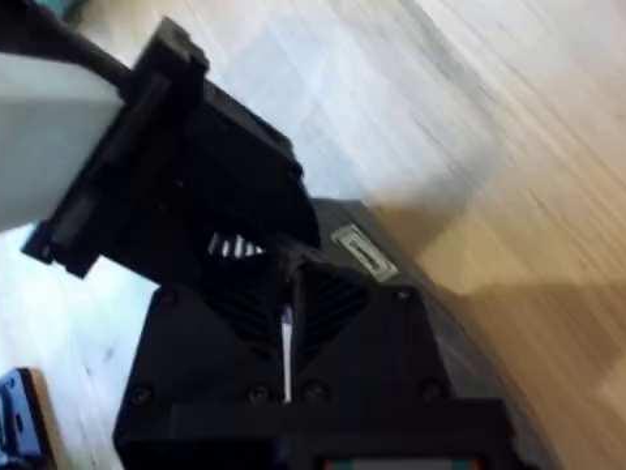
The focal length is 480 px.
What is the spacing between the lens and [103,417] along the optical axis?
0.368 metres

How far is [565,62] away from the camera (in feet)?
0.951

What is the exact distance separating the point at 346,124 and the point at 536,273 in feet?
0.501

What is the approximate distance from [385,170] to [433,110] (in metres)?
0.049

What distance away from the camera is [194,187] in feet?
0.621

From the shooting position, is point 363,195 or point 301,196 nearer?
point 301,196

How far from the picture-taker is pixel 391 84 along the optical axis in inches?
12.83

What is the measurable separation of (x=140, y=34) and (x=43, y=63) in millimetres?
327

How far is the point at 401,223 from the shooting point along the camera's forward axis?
30.9cm

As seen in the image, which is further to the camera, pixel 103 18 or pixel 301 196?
pixel 103 18

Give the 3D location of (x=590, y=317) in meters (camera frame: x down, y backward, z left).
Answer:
(0.044, -0.265, -0.147)

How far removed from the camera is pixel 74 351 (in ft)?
1.275

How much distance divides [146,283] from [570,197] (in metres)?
0.299

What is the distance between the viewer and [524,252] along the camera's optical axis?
28.2 centimetres

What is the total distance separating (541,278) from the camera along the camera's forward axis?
27.6cm

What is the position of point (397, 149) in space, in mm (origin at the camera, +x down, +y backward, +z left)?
(-56, -318, -55)

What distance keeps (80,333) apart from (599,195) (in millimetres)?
385

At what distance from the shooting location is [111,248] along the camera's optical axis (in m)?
0.187

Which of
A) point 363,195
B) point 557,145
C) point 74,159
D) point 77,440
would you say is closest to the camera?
point 74,159

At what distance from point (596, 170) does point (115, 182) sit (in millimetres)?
253

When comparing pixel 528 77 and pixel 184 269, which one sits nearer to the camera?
pixel 184 269

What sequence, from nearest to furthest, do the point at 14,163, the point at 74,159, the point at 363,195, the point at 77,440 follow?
the point at 14,163 < the point at 74,159 < the point at 363,195 < the point at 77,440

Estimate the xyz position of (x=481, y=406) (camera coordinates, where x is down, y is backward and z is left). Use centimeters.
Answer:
(3.7, -10.5, -3.6)
